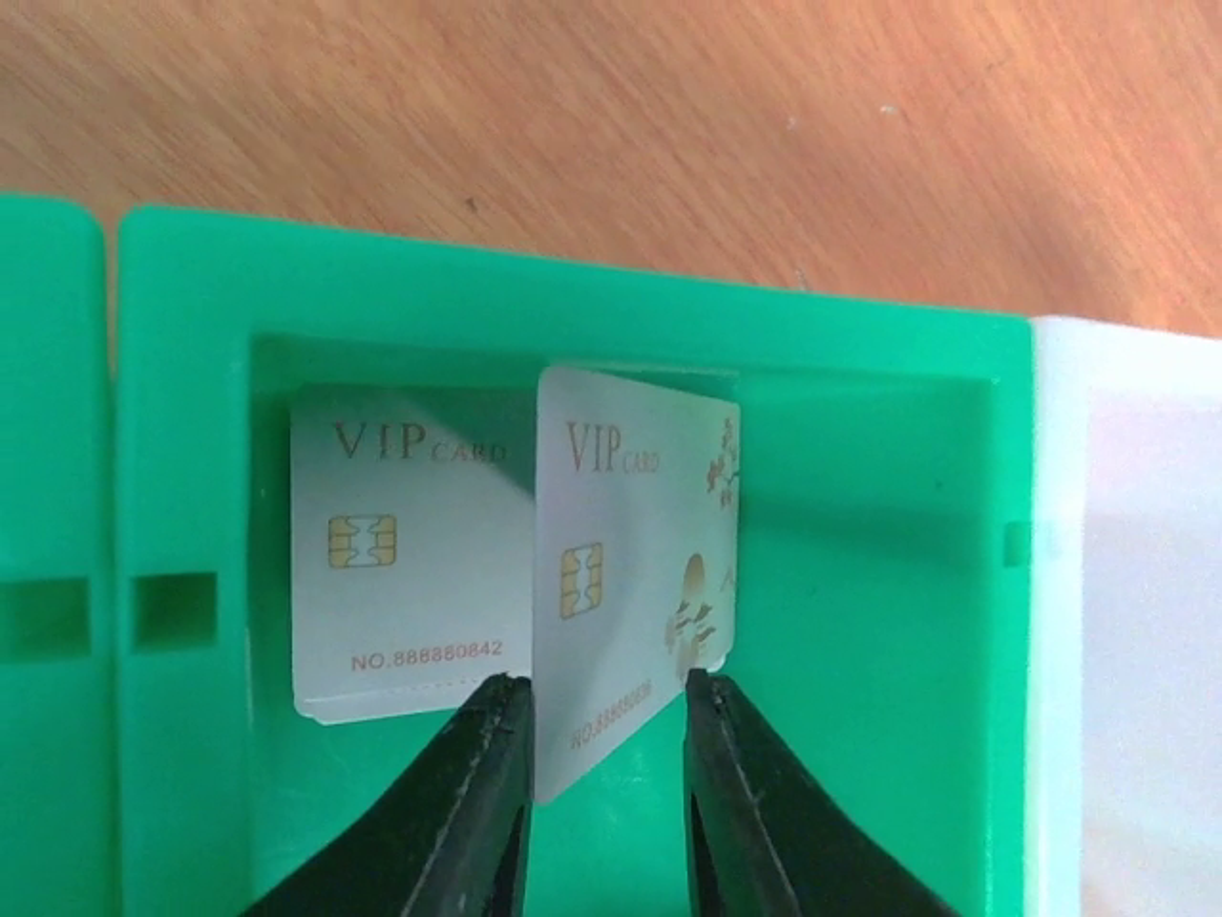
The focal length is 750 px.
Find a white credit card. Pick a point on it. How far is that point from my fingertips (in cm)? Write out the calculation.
Where the fingertips would meet: at (609, 717), depth ≈ 9.5 cm
White credit card: at (638, 459), depth ≈ 11.1 cm
Forward = object depth - fingertip depth = 11.1 - 9.5 = 1.6 cm
Right of the fingertips ≈ 0.4 cm
Down from the fingertips ≈ -3.3 cm
Total distance = sqrt(forward^2 + right^2 + down^2) = sqrt(1.6^2 + 0.4^2 + (-3.3)^2) = 3.7 cm
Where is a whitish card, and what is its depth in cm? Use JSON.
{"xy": [413, 482], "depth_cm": 13.0}
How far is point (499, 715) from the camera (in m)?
0.082
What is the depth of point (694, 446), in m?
0.134
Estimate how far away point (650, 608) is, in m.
0.120
